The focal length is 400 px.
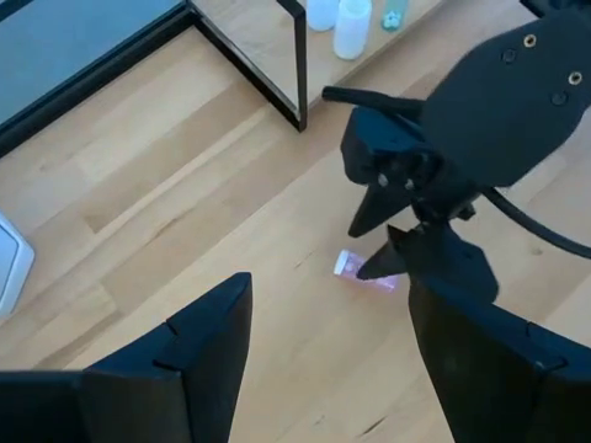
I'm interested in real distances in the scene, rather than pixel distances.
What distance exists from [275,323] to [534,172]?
332mm

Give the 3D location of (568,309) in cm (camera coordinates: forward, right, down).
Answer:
(40.6, 28.0, 9.0)

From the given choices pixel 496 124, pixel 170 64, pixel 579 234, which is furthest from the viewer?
pixel 170 64

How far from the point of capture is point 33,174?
44.6 centimetres

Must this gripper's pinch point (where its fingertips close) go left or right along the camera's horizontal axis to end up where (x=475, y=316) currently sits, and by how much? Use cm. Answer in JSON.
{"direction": "right", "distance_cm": 2.6}

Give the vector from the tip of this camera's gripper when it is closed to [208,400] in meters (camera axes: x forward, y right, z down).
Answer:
(-0.038, -0.025, 0.012)

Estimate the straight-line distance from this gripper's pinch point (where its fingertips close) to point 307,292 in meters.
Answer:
0.307

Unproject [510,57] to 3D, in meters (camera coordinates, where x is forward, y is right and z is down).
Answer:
(0.176, 0.095, -0.073)

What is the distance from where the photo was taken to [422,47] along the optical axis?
488mm

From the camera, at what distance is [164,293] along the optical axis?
412 mm

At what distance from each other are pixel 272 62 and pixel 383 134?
0.742 ft

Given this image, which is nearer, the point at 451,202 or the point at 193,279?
the point at 451,202

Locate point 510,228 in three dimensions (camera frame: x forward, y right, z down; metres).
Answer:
(0.429, 0.232, 0.007)

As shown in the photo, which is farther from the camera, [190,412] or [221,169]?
[221,169]

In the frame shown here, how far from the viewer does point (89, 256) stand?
1.384 ft

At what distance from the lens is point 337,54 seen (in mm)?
431

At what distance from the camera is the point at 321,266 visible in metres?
0.419

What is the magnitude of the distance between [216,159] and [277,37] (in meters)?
0.151

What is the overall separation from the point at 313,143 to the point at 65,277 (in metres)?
0.304

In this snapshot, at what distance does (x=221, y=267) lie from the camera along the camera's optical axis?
16.51 inches

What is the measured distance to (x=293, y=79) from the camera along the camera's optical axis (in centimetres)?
42.5

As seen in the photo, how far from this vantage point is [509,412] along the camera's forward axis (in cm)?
6.2

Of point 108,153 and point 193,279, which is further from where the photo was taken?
point 108,153

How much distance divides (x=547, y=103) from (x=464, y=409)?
6.07 inches

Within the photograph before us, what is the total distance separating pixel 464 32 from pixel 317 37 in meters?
0.197

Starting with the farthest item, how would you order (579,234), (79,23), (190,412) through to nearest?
(79,23), (579,234), (190,412)

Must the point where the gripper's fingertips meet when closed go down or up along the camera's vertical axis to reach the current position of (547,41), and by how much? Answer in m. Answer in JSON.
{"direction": "up", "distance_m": 0.097}
